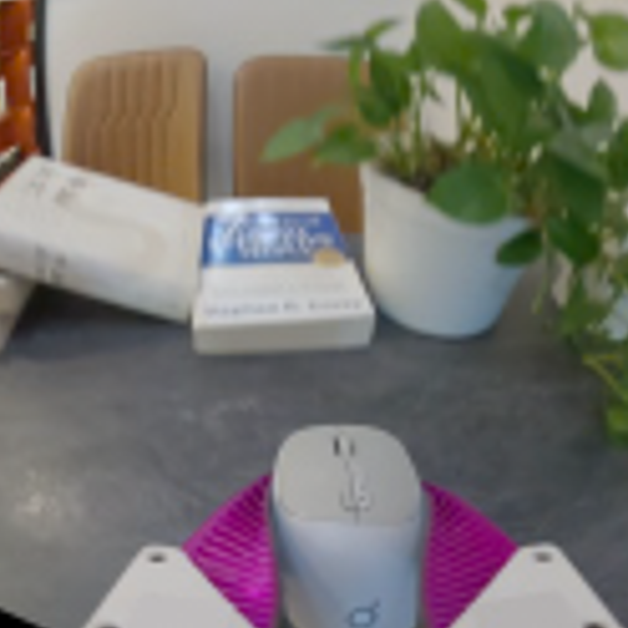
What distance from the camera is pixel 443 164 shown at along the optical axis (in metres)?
0.32

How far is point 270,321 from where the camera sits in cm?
33.0

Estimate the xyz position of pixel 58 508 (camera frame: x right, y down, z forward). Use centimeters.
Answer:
(-16.0, 11.9, 21.9)

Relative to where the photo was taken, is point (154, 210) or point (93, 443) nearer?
point (93, 443)

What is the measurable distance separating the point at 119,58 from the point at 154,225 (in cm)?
91.4

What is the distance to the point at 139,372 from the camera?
0.32 m

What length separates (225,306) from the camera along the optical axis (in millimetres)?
337

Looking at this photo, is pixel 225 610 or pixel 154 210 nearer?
pixel 225 610

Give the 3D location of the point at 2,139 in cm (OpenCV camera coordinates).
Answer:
(-205.8, -112.6, 216.7)

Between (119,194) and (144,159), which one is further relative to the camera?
(144,159)

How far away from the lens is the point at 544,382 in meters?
0.34

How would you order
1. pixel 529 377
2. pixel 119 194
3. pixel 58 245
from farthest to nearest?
pixel 119 194 > pixel 529 377 > pixel 58 245

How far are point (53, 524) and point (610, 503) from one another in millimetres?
369

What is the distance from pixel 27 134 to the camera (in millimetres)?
2387

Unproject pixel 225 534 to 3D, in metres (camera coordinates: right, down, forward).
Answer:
(-0.025, 0.061, 0.110)

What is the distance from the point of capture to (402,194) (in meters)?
0.30

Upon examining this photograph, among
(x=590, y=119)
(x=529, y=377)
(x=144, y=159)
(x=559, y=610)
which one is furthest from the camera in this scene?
(x=144, y=159)

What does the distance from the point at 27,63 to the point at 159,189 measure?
222.0 cm

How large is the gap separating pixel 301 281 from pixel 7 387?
0.26 metres

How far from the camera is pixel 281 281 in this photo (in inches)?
14.42

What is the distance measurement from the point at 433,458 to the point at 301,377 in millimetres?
112

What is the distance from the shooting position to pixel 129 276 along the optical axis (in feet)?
1.07

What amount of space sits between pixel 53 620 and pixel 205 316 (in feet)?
0.79
